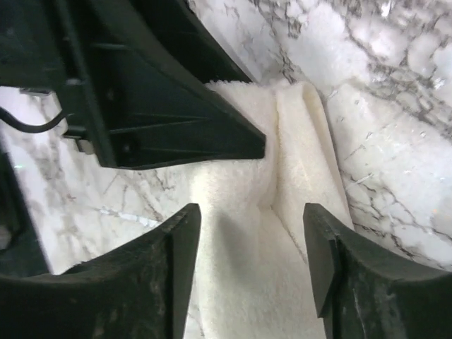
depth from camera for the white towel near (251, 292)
Around 16.5 centimetres

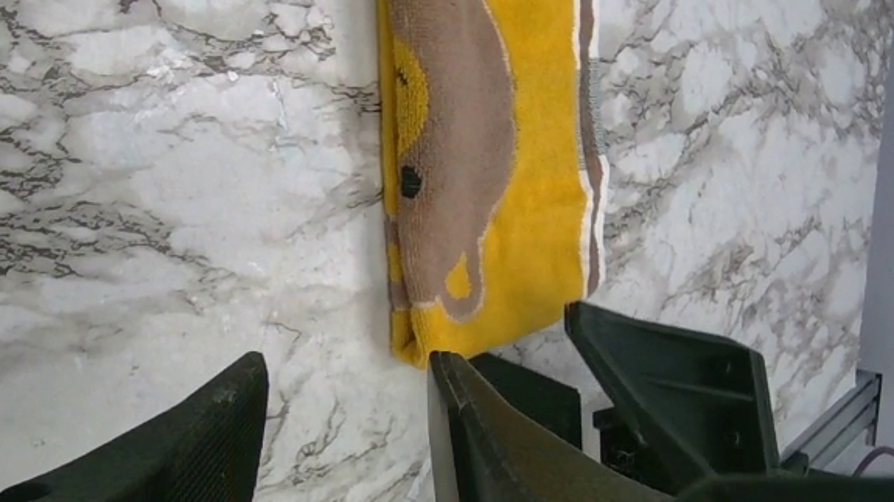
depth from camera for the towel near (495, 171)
Around 28.2 centimetres

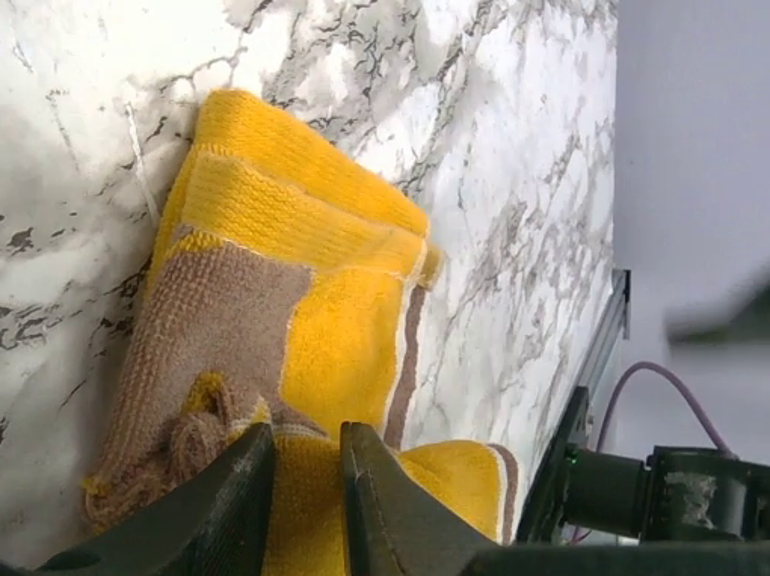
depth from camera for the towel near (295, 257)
Around 15.8 centimetres

